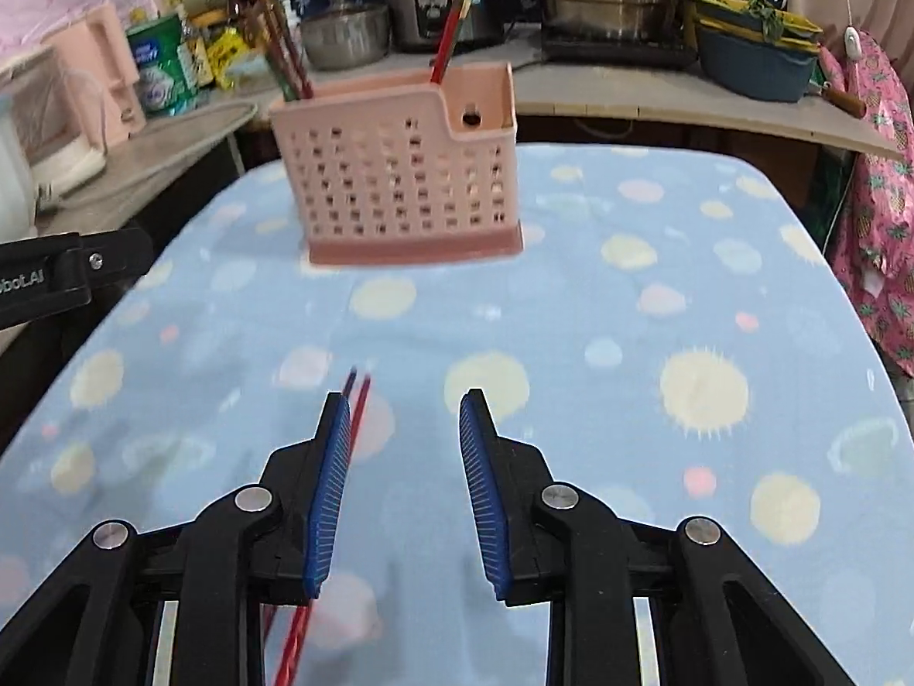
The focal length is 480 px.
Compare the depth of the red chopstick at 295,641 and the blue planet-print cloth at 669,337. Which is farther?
the blue planet-print cloth
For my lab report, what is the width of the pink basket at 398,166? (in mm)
179 mm
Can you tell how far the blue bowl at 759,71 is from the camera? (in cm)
53 cm
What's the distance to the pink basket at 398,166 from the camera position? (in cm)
35 cm
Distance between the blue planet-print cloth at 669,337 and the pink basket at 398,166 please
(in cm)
23 cm
